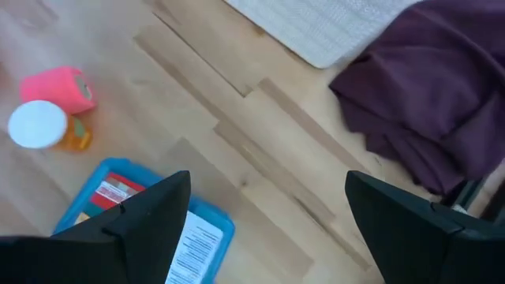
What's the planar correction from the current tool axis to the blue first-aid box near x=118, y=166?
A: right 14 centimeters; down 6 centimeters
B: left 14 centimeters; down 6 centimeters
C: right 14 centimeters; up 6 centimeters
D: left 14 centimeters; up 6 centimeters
B
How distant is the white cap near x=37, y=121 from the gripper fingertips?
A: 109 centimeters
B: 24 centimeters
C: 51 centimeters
B
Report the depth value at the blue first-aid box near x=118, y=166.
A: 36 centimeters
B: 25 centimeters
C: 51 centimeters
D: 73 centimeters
B
